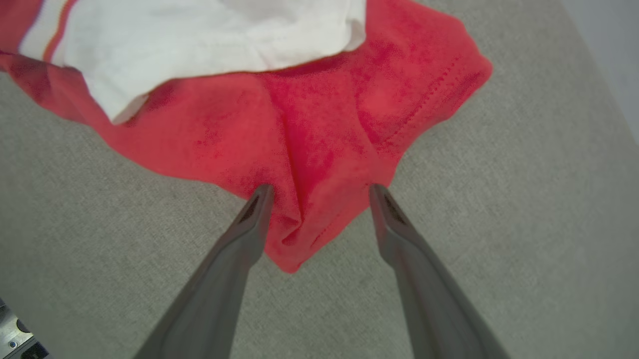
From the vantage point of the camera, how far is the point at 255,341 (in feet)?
0.471

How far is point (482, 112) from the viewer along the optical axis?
0.165 meters

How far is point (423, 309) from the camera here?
0.204ft

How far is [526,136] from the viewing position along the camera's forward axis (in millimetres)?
173

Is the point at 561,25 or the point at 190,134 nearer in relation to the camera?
the point at 190,134

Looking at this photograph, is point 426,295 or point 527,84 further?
point 527,84

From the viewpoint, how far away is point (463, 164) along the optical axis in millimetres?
161

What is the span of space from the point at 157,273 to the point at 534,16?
0.327 metres

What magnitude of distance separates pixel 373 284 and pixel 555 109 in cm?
19.6

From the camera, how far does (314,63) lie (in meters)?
0.113

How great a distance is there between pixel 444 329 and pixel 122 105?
0.136 m

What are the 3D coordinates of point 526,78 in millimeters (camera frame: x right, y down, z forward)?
(156, -74, 176)

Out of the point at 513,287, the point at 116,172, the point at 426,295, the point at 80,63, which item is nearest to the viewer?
the point at 426,295

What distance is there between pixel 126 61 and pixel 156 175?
6.1cm

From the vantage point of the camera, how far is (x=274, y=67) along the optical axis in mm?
109

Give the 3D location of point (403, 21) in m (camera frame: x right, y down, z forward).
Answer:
(0.040, -0.073, 0.112)

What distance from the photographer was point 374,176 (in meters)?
0.121

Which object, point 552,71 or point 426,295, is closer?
point 426,295

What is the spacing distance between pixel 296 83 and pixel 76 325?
0.190 metres

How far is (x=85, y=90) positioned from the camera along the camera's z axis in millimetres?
106

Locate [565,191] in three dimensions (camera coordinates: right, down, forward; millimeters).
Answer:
(193, 12, 182)

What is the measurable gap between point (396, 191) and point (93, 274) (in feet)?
0.609

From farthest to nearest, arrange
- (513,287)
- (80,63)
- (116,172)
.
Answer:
(513,287), (116,172), (80,63)
